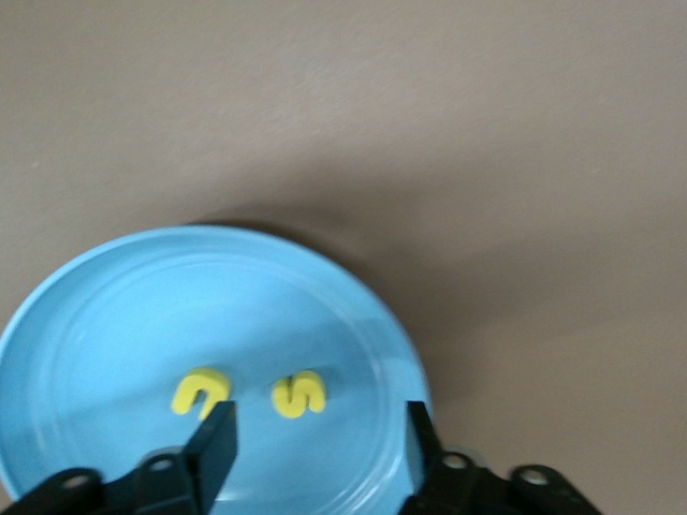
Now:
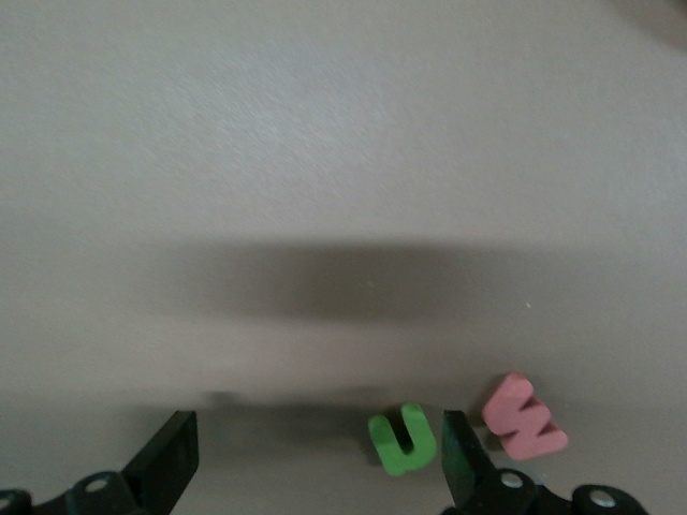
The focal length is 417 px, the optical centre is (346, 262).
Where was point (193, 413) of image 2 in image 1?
on the gripper
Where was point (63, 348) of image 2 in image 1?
out of view
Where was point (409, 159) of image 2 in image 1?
out of view
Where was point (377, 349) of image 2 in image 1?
out of view
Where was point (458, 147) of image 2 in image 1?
out of view
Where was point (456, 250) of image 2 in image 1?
out of view
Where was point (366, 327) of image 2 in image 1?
out of view
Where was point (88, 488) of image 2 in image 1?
on the gripper
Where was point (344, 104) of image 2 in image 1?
out of view
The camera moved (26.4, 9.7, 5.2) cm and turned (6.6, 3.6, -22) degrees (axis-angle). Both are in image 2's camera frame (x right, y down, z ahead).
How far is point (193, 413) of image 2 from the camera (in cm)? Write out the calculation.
Match in image 1: it moves with the camera, so can't triangulate
Depth by eye ≈ 14.7 cm
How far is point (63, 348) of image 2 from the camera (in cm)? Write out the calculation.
Match in image 1: out of view, so can't triangulate
Depth by eye ≈ 16.4 cm
